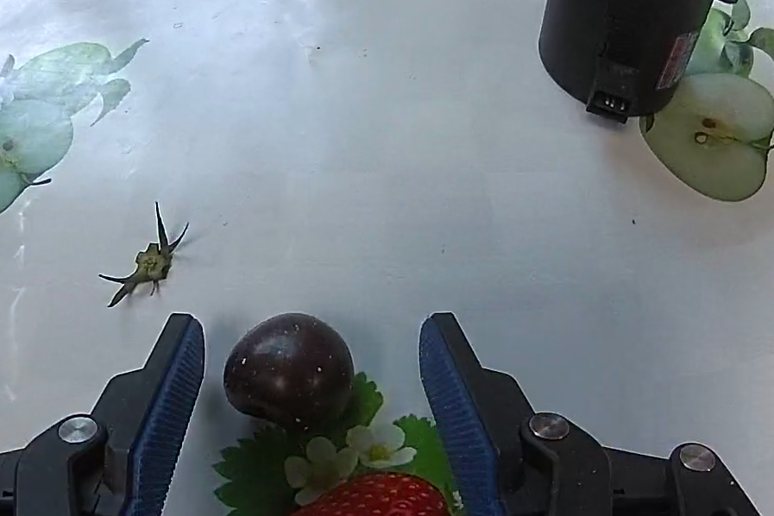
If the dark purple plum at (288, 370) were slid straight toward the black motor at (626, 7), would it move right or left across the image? right
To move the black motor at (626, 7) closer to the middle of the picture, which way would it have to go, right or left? left
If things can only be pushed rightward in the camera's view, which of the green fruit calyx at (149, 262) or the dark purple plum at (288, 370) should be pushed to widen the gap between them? the dark purple plum
